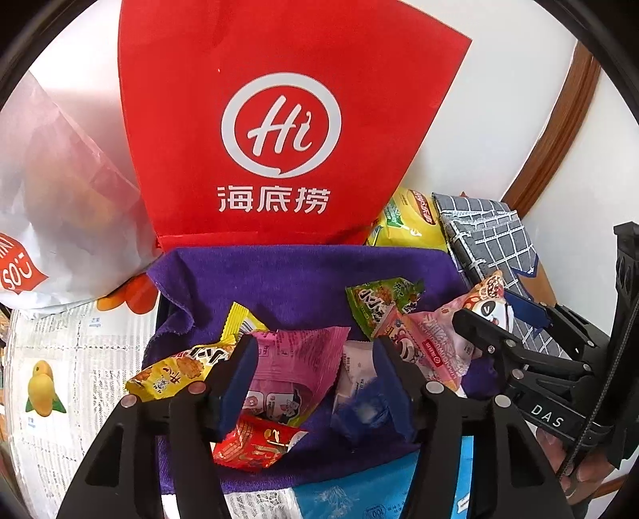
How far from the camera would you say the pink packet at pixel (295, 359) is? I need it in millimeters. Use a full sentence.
Measured from the camera, the pink packet at pixel (295, 359) is 154 millimeters away.

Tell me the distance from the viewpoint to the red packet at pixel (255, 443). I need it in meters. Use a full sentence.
The estimated depth of the red packet at pixel (255, 443) from the camera is 0.116 meters.

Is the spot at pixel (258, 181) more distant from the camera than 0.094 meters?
yep

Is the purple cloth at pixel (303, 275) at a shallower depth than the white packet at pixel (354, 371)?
nope

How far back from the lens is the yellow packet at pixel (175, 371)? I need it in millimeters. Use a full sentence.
The range from the camera to the yellow packet at pixel (175, 371) is 125 millimeters.

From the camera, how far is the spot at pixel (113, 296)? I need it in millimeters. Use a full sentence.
In camera coordinates, the spot at pixel (113, 296) has a depth of 199 millimeters.

